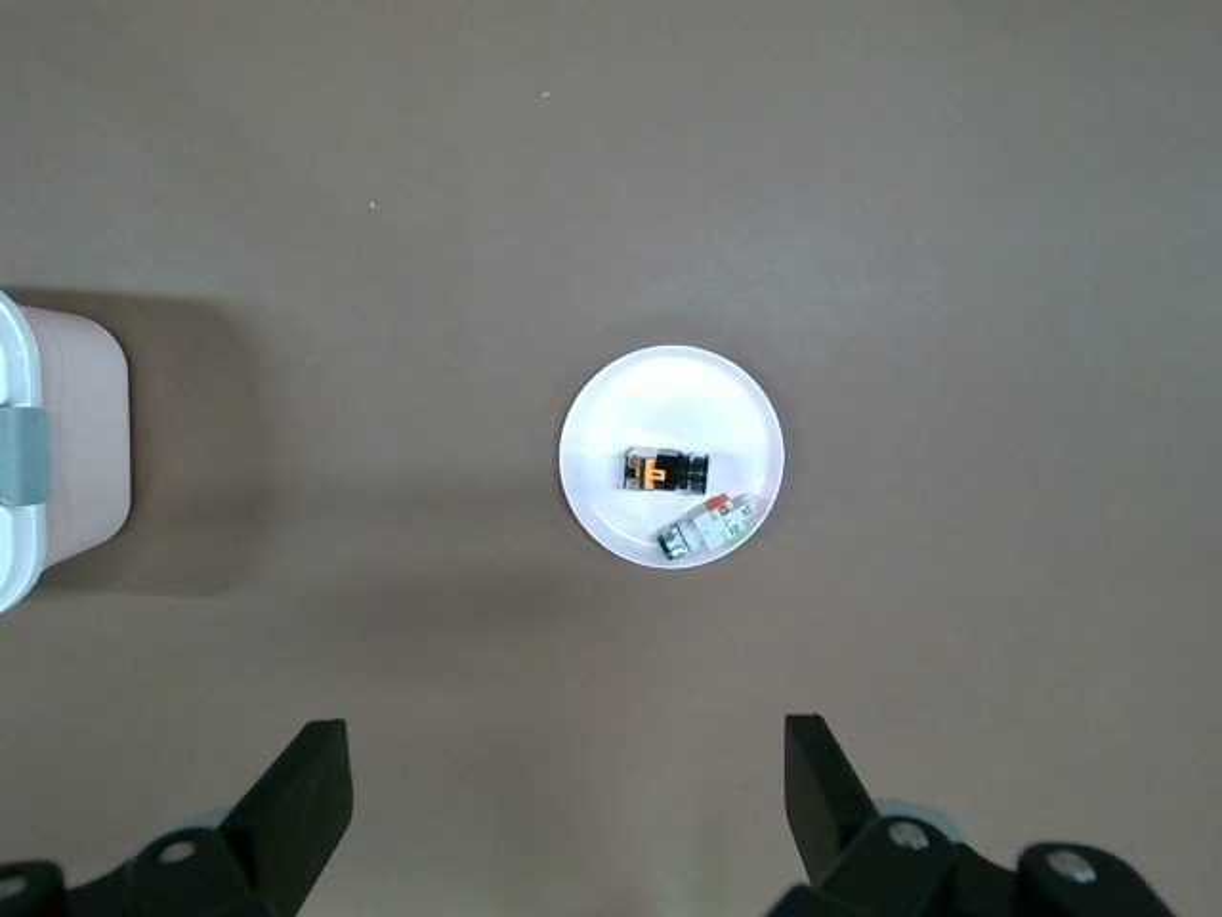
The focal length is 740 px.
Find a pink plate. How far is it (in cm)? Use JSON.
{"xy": [611, 402], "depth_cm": 61.8}
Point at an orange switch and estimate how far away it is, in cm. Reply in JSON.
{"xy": [663, 467], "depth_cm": 59.0}
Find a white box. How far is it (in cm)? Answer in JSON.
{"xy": [39, 478], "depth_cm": 49.0}
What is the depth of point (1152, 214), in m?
0.591
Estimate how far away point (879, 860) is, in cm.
9.9
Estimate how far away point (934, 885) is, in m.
0.094
